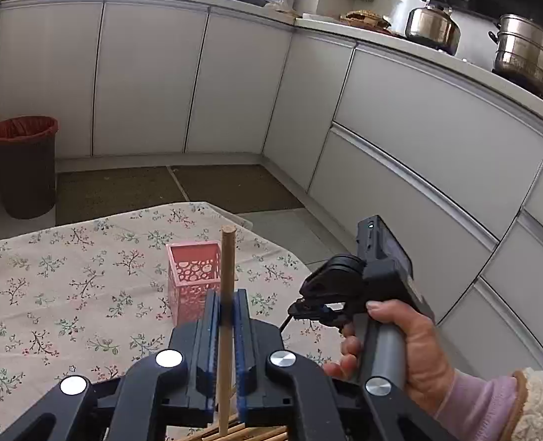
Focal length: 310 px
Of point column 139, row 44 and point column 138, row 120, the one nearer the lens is point column 139, row 44.
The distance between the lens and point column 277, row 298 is 505 mm.
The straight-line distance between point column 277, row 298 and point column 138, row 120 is 962 mm.
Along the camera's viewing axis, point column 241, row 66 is 1185 mm out.
